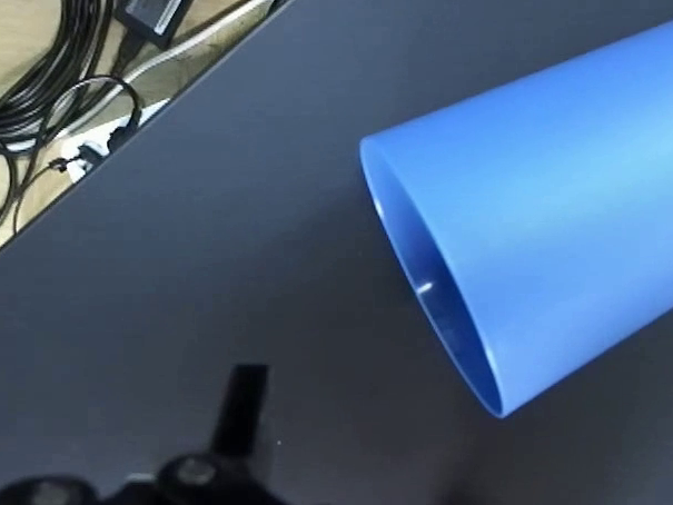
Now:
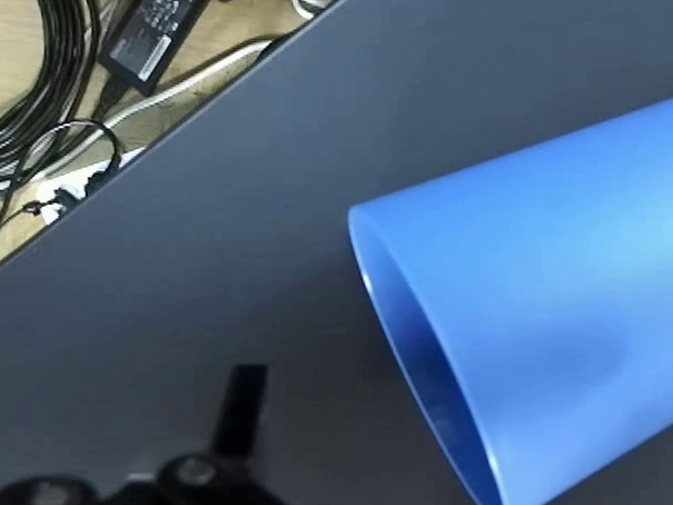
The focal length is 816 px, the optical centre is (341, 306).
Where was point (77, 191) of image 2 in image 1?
[100, 147]
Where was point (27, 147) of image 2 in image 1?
[49, 105]
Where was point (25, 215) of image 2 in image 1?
[51, 172]
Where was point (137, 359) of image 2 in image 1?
[177, 288]
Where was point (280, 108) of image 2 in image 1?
[297, 54]
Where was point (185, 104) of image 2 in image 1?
[201, 56]
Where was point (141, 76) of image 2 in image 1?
[157, 30]
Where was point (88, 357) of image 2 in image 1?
[134, 288]
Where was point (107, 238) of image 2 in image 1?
[146, 179]
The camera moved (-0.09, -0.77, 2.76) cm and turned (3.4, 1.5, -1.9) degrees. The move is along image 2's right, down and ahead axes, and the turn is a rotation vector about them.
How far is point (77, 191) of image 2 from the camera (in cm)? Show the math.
Same point in image 1: (100, 147)
Lens distortion: small
Without the rotation = (100, 147) rotated by (-3.4, -1.5, 1.9) degrees = (84, 187)
Disparity in x = 84 - 77 = 7 px, too small to triangulate
Depth by eye ≈ 95.5 cm
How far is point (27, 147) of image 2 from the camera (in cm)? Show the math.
Same point in image 1: (49, 105)
Lens distortion: small
Without the rotation = (49, 105) rotated by (-3.4, -1.5, 1.9) degrees = (35, 144)
Disparity in x = 35 - 27 = 8 px, too small to triangulate
Depth by eye ≈ 95.8 cm
